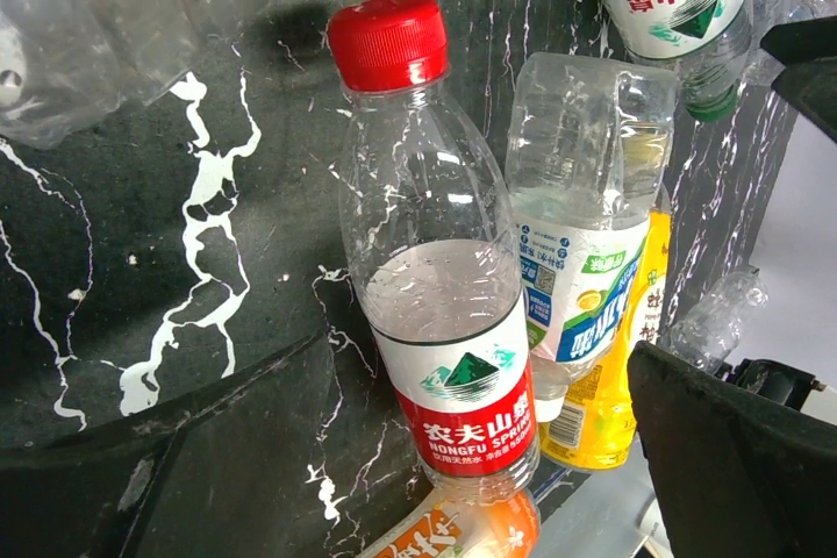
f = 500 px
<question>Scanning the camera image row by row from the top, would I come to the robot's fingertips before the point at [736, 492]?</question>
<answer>yes</answer>
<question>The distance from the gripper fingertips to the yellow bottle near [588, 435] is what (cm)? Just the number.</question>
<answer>19.8</answer>
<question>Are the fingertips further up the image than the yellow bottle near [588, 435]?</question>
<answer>yes</answer>
